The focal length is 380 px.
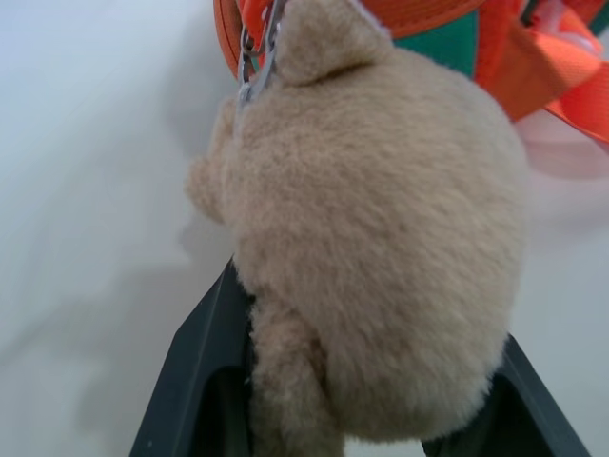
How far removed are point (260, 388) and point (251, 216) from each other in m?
0.029

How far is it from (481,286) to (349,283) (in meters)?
0.020

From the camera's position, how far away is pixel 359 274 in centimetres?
5.6

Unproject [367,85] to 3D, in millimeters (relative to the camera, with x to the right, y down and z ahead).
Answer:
(10, -24, 62)

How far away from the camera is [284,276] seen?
0.202 ft

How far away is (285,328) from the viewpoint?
0.061 m

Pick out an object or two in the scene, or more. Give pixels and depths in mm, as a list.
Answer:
- plush charm (381, 229): 57 mm

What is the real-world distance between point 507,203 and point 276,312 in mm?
42

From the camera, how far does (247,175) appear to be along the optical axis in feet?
0.228

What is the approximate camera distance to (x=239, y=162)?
7.3 centimetres

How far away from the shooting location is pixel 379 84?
0.062 metres

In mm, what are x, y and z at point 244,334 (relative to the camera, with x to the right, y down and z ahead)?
(-10, 17, 62)

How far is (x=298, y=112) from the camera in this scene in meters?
0.065

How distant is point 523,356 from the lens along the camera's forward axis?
6.5cm
